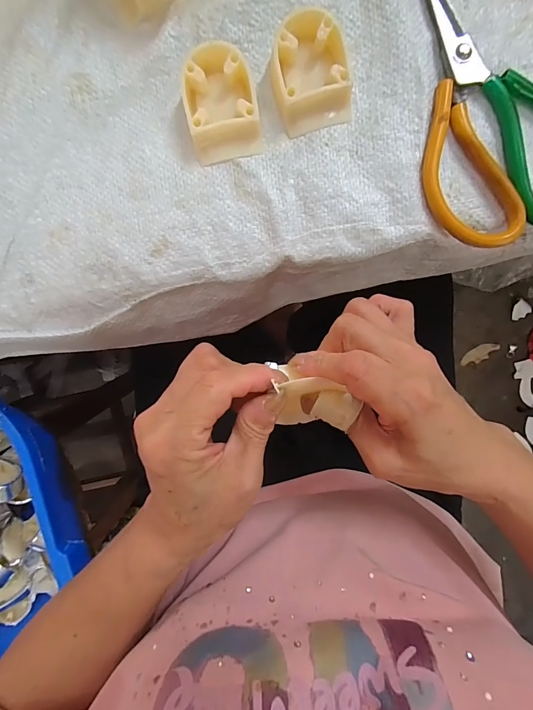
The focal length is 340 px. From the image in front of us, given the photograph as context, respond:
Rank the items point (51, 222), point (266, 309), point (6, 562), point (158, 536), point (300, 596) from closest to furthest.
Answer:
1. point (158, 536)
2. point (300, 596)
3. point (51, 222)
4. point (266, 309)
5. point (6, 562)

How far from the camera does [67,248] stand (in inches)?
9.48

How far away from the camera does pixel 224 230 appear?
0.238 metres

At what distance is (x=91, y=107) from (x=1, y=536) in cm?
49.3

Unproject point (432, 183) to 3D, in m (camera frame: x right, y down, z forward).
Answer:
(0.109, -0.113, 0.226)

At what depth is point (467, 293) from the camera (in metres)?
0.929

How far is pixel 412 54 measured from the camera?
223 millimetres

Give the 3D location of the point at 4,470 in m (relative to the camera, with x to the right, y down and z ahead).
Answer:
(-0.347, 0.153, 0.455)

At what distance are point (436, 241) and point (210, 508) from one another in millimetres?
224

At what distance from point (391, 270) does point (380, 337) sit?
127 millimetres

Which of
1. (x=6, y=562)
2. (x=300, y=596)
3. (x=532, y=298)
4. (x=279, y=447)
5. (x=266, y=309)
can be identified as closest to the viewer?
(x=300, y=596)

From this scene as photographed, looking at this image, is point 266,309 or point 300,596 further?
point 266,309

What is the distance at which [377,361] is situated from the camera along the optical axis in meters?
0.160

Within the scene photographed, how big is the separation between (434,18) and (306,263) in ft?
0.560

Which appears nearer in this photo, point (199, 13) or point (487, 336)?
point (199, 13)

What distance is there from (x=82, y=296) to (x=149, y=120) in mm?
129

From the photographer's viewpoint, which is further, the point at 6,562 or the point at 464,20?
the point at 6,562

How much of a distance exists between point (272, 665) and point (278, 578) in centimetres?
5.4

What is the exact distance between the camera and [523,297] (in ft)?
3.014

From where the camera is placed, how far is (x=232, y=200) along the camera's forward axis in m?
0.236

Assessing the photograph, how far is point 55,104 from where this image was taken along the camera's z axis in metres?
0.228

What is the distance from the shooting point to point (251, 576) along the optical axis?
0.723ft

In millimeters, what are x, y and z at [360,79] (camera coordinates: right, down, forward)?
(63, -185, 231)
